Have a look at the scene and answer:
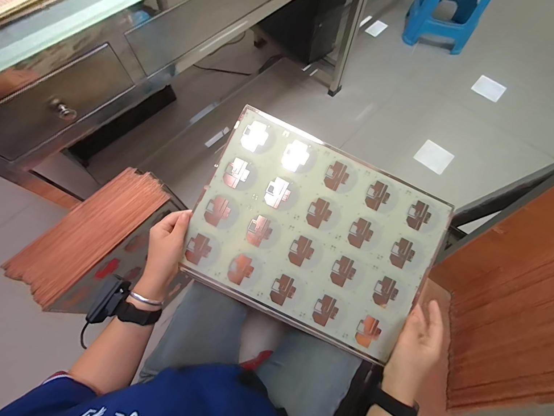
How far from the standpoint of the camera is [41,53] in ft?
1.16

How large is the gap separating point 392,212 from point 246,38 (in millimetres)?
1353

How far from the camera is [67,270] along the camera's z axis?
0.50 metres

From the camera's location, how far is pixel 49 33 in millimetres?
354

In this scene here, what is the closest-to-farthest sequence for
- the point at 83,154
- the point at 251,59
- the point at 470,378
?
the point at 470,378 → the point at 83,154 → the point at 251,59

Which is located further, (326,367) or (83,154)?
(83,154)

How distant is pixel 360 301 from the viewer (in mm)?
445

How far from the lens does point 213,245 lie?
1.468ft

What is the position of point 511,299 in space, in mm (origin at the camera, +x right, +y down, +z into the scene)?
(498, 194, 509)

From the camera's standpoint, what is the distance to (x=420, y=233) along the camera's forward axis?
1.495 feet

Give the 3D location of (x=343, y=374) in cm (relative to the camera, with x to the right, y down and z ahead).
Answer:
(13.0, 32.5, 46.7)

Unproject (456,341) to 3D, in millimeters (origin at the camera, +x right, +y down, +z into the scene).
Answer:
(430, 320, 572)

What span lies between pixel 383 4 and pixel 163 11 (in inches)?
67.49

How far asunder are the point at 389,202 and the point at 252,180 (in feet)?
0.87

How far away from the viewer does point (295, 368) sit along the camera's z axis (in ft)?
1.56

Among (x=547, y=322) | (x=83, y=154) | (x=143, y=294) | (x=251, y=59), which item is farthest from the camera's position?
(x=251, y=59)

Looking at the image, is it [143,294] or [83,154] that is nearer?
[143,294]

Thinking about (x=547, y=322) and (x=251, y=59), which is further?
(x=251, y=59)

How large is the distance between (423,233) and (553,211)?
0.29 m

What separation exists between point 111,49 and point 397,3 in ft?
6.13

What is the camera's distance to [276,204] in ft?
1.50

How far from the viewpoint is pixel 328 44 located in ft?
3.70

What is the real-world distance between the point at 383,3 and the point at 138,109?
1646 millimetres
